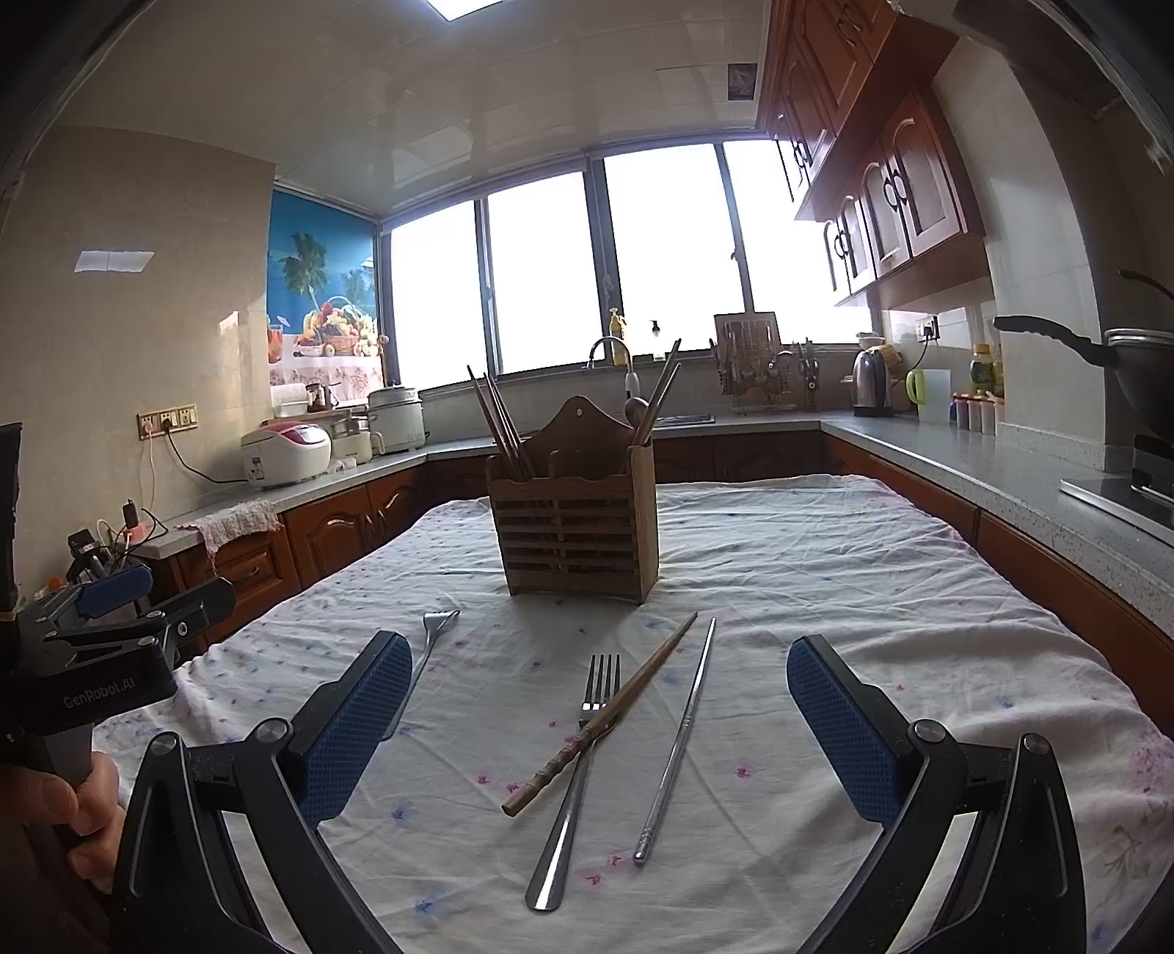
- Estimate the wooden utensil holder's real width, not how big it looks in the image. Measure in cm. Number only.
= 15.6
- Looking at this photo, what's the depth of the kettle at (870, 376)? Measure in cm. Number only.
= 125.3
